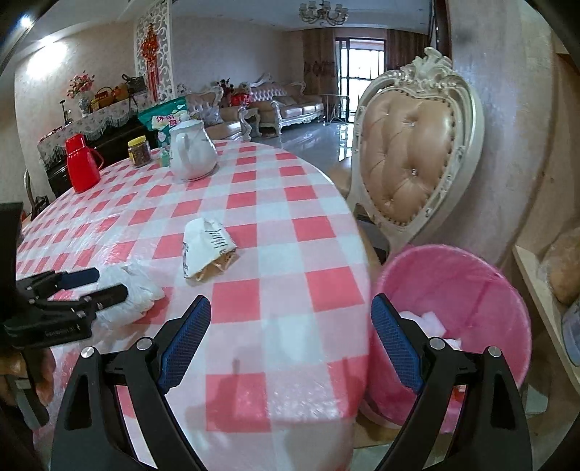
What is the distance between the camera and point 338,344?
19.2 centimetres

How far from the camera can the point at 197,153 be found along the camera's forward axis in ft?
1.50

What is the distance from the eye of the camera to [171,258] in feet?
0.95

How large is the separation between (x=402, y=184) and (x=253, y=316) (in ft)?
1.57

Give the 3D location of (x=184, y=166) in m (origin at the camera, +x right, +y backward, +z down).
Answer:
(-0.250, -0.456, -0.167)

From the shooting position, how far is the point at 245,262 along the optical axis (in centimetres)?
28.1

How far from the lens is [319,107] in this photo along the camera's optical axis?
14.825 feet

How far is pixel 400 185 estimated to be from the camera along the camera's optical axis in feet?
1.68

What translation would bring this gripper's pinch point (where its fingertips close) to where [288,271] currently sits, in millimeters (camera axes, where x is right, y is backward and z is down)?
(-6, -138, 2)

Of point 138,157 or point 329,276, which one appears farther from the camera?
point 138,157

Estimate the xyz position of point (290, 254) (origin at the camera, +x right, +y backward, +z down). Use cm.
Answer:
(-0.3, -29.0, 2.1)

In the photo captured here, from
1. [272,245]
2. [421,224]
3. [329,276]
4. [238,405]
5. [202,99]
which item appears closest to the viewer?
[238,405]

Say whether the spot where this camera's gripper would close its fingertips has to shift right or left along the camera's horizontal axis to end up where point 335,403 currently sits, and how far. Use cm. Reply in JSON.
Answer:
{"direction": "right", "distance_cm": 3.4}

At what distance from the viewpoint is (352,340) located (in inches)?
7.62

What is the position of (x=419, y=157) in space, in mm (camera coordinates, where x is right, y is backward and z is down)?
(290, -427, -187)

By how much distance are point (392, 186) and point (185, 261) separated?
1.698ft

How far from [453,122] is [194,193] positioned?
0.59 m

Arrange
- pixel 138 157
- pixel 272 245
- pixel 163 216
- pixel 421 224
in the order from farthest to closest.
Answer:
pixel 138 157 → pixel 421 224 → pixel 163 216 → pixel 272 245

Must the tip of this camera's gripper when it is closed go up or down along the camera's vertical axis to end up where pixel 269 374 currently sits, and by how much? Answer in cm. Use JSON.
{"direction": "down", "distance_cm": 8.3}

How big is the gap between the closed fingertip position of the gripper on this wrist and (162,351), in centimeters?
8.1

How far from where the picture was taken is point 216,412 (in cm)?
13.9

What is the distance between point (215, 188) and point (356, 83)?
5561 mm

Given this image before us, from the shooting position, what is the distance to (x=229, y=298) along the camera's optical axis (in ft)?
0.78

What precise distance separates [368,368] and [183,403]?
17.2 cm

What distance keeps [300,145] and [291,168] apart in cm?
321.9

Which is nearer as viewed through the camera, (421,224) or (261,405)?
(261,405)
